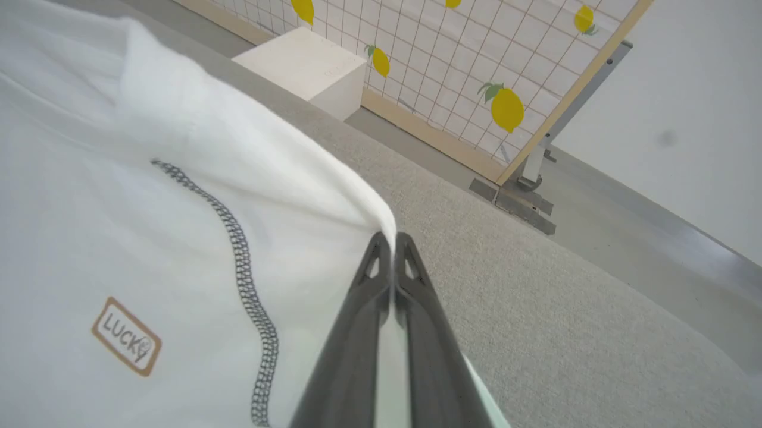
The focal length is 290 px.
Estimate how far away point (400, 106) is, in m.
0.801
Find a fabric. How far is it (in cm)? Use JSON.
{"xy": [119, 238], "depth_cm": 15.6}
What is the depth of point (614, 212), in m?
0.862
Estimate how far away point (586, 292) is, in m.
0.252
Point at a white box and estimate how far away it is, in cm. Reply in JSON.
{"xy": [303, 66], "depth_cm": 69.9}
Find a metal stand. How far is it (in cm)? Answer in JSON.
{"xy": [536, 172], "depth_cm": 74.9}
